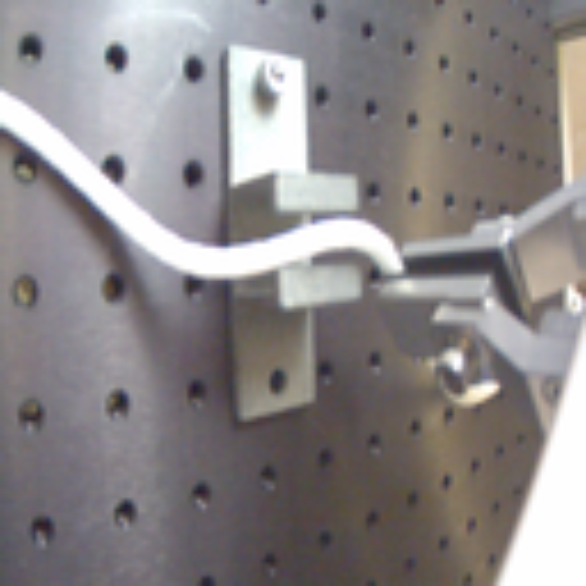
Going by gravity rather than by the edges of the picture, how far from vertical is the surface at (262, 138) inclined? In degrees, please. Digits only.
90
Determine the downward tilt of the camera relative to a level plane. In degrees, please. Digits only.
55
